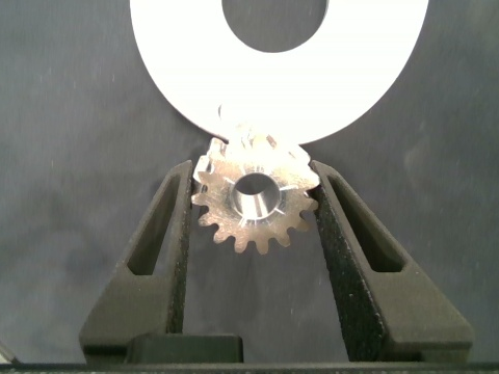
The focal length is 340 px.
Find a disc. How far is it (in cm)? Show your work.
Pixel: (299, 91)
Endpoints: (149, 72), (399, 72)
Size in pixels = 399 - 149 = 250 px
True size ≈ 12.0 cm
Depth = focal length × true size / size in pixels = 340 × 12.0 / 250 = 16.3 cm
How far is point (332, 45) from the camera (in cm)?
15.7
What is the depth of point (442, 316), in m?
0.066
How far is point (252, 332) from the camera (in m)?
0.211
